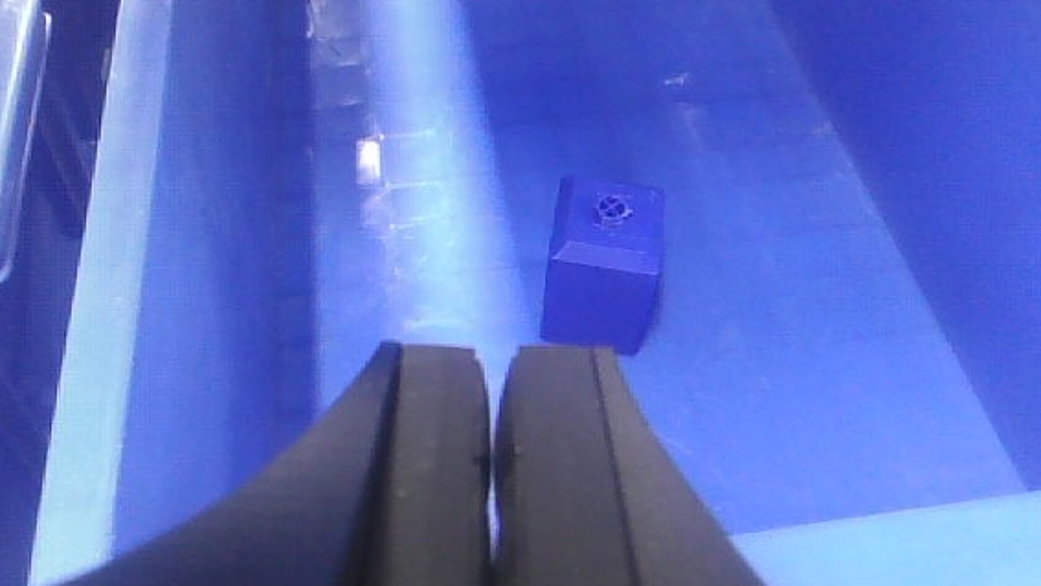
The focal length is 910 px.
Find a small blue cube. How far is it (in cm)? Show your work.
Location: (603, 265)
Edges: (547, 259), (662, 273)
Span in pixels = sqrt((662 - 547)^2 + (273 - 259)^2) = 116 px
Actual span: about 4.5 cm
Distance = focal length * actual span / span in pixels = 910 * 4.5 / 116 = 35.3 cm
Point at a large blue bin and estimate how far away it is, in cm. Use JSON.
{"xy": [197, 164], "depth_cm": 31.8}
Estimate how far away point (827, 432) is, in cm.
38.5
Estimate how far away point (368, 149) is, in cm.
49.2
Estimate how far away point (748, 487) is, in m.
0.371
